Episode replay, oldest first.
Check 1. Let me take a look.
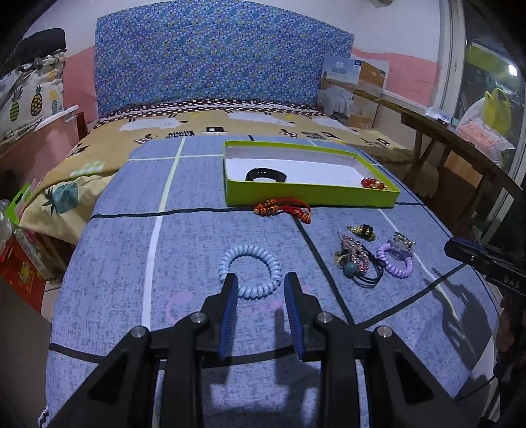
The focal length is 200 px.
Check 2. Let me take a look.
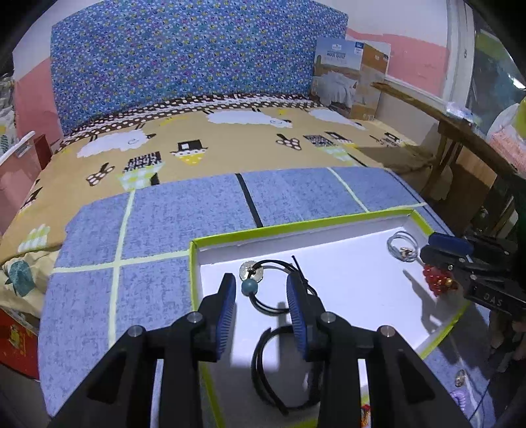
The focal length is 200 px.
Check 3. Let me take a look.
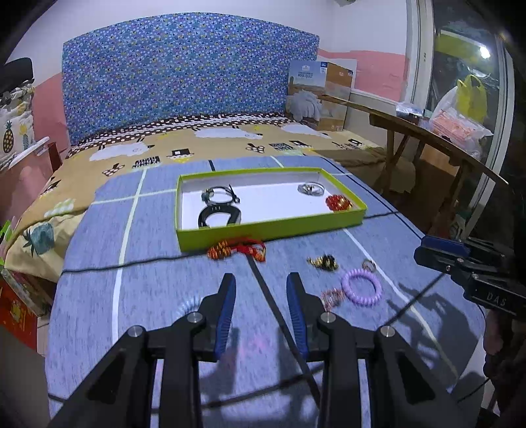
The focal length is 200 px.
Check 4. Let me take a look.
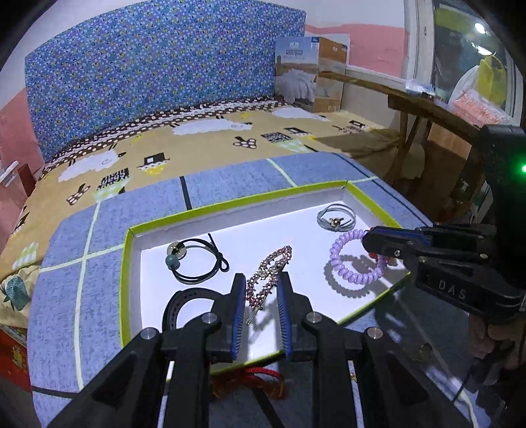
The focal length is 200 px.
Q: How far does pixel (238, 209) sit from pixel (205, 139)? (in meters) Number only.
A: 0.556
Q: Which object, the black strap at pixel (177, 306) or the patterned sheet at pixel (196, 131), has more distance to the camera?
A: patterned sheet
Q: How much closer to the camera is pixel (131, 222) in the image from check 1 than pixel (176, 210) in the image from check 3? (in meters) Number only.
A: 0.045
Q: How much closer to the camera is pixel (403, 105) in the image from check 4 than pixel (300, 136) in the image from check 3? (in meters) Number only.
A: 0.671
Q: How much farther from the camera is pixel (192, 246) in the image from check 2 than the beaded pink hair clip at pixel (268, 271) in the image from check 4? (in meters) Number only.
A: 0.024
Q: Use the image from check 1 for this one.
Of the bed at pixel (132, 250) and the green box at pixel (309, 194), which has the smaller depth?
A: bed
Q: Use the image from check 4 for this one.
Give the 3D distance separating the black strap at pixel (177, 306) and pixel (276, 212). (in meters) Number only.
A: 0.152
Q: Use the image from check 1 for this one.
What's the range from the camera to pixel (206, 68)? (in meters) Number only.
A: 1.011
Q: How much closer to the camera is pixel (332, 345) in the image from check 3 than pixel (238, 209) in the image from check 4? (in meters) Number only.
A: 0.159
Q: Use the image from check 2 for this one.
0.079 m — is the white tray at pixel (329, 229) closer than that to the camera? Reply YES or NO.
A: NO
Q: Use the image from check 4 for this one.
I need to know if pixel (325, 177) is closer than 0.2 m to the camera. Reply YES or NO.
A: NO
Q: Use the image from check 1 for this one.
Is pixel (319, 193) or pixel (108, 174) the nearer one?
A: pixel (319, 193)
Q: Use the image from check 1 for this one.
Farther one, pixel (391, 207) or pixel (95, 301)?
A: pixel (391, 207)
